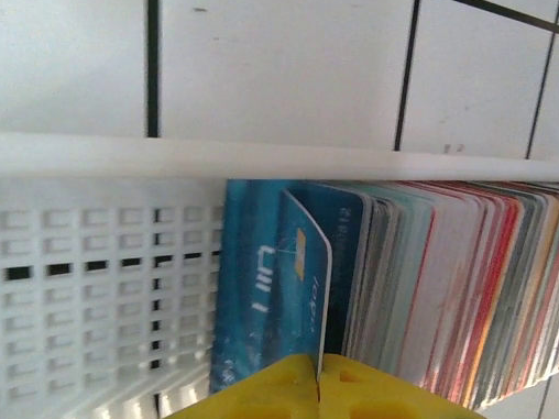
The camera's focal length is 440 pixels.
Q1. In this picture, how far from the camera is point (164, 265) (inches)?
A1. about 5.5 inches

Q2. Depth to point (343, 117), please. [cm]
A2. about 16.2 centimeters

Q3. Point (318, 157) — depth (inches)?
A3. about 4.4 inches

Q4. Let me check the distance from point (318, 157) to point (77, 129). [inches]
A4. about 2.6 inches

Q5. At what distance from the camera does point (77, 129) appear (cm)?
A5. about 12.0 centimeters

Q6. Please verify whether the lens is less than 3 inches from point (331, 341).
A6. no

